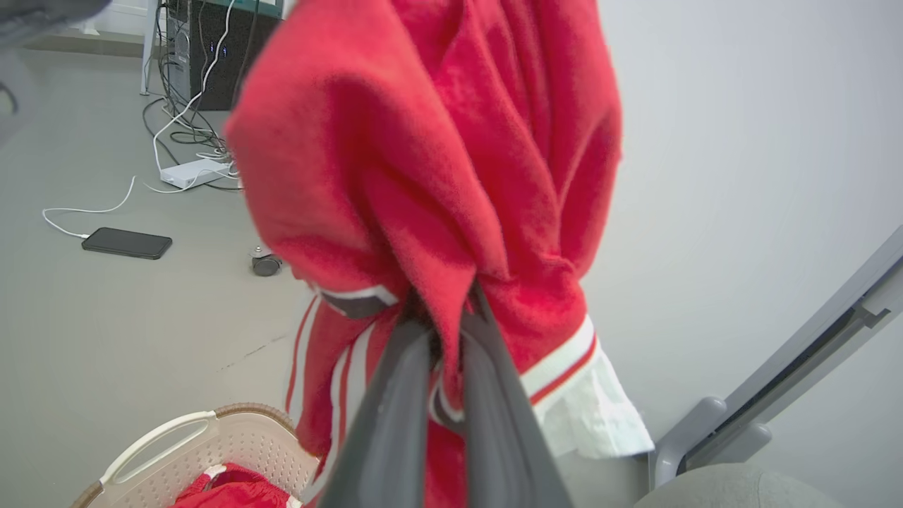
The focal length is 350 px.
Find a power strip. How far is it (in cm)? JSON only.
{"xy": [186, 175], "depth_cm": 106.0}
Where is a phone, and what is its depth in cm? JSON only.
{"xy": [111, 240], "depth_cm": 77.7}
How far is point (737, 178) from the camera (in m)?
0.49
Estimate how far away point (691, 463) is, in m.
0.65
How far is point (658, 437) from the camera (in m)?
0.68
